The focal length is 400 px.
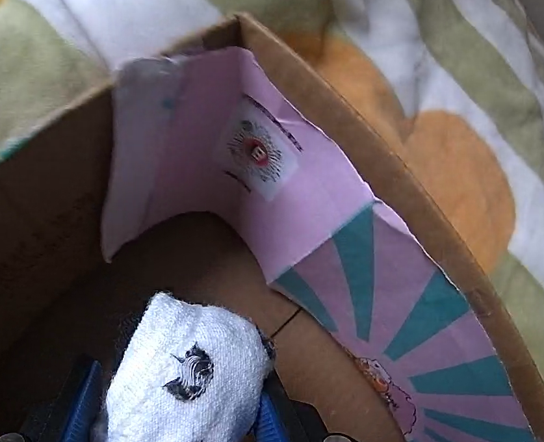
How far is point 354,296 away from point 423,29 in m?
0.227

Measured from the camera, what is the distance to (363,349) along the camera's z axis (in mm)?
168

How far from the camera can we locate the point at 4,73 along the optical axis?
134 mm

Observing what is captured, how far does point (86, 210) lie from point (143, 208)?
2.7 cm

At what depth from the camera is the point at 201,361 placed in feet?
0.306

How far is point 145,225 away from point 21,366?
0.081 m

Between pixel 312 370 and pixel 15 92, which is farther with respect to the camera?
pixel 312 370

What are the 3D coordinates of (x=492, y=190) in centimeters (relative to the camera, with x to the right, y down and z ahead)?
(16.4, -2.6, 26.3)

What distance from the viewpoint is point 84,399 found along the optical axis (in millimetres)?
81

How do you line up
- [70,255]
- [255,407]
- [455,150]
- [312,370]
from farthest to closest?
[455,150] > [312,370] > [70,255] > [255,407]

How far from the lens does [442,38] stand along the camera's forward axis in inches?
10.93

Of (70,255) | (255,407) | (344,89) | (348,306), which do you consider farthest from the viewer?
(344,89)

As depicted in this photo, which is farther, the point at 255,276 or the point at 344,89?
the point at 344,89

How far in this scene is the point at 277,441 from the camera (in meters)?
0.080

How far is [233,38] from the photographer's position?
0.366 ft

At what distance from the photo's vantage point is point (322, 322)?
178 millimetres

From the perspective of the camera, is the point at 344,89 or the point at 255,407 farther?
the point at 344,89

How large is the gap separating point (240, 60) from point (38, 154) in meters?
0.066

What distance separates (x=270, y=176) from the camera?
0.144m

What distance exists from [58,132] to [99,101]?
1.3 cm

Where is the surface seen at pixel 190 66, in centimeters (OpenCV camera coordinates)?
(-2.1, -4.4, 10.5)

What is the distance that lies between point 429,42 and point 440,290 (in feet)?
0.762

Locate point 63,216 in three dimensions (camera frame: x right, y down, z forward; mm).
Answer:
(-63, -3, 110)
